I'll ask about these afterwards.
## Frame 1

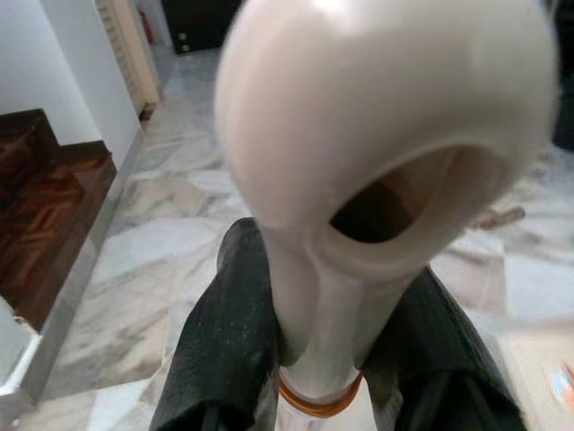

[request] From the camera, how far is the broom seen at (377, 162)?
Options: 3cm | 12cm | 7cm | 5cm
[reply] 5cm
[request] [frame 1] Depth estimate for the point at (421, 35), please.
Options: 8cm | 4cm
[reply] 4cm
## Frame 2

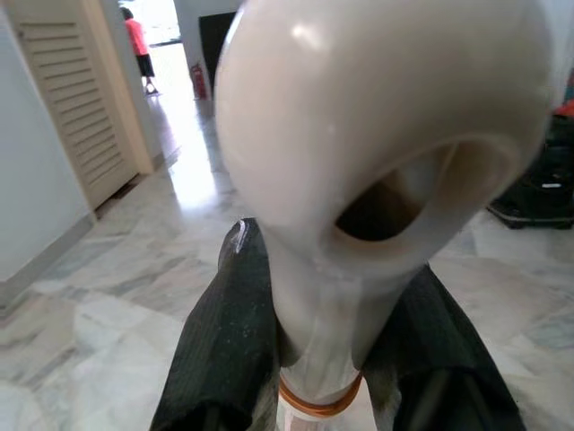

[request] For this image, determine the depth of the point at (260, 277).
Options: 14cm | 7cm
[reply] 7cm
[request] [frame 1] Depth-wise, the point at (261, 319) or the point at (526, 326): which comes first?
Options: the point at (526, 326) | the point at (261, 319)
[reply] the point at (261, 319)
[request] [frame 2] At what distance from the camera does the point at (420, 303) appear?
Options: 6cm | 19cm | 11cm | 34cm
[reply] 6cm
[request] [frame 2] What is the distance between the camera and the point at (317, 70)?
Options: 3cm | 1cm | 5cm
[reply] 5cm
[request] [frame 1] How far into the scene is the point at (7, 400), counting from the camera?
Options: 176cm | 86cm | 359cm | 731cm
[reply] 86cm
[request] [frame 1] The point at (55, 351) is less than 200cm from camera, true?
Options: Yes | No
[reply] Yes
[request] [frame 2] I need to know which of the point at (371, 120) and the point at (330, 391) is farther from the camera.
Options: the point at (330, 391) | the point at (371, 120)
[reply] the point at (330, 391)
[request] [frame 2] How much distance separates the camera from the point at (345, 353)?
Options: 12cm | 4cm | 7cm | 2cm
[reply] 7cm
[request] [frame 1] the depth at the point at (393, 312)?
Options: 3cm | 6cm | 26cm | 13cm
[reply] 6cm
